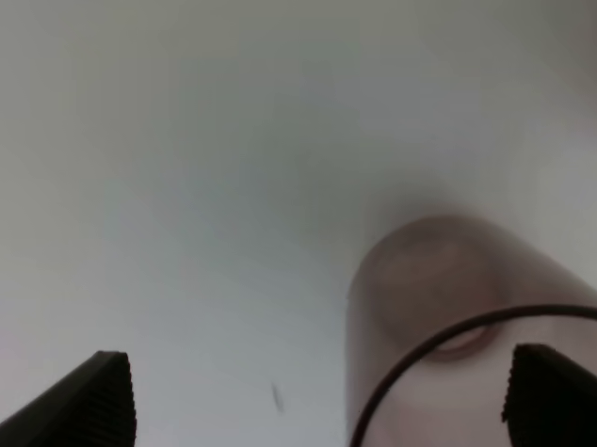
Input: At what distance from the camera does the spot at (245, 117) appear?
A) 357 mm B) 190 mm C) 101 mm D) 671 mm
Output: B
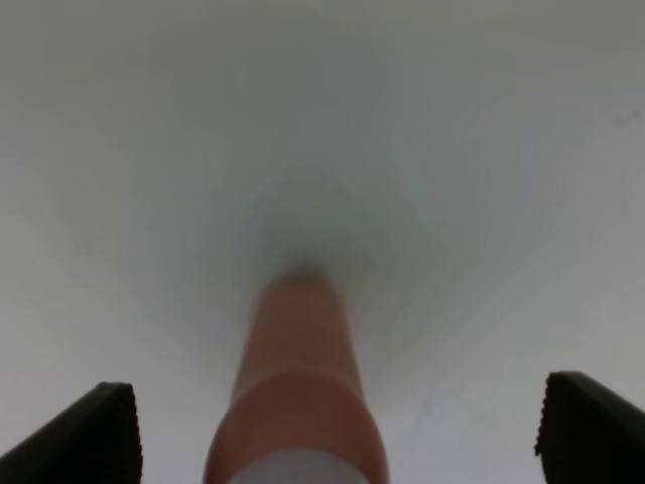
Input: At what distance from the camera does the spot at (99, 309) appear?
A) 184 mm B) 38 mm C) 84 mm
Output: A
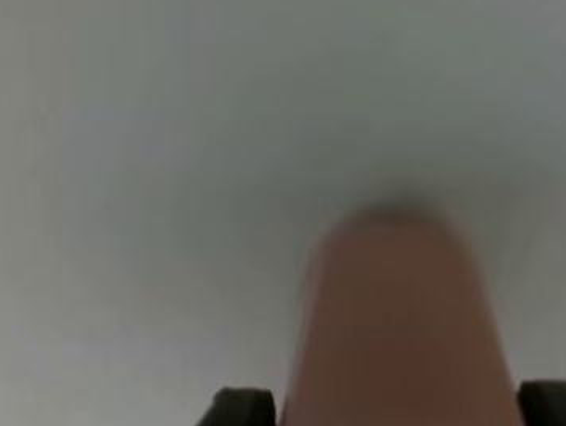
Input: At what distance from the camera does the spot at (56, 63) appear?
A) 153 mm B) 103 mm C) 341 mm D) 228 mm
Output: A
